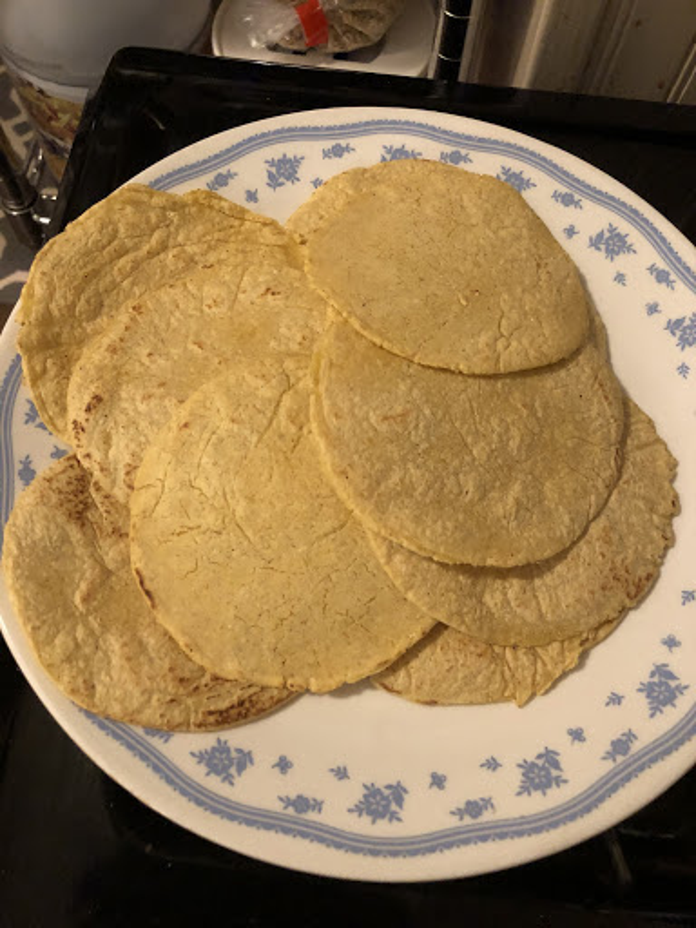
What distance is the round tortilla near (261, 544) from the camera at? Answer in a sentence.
The estimated depth of the round tortilla near (261, 544) from the camera is 47.7 cm.

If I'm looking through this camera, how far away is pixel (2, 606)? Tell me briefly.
The distance between the lens and pixel (2, 606) is 48.1 cm.

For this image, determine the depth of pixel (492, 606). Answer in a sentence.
From the look of it, pixel (492, 606) is 48.5 cm from the camera.

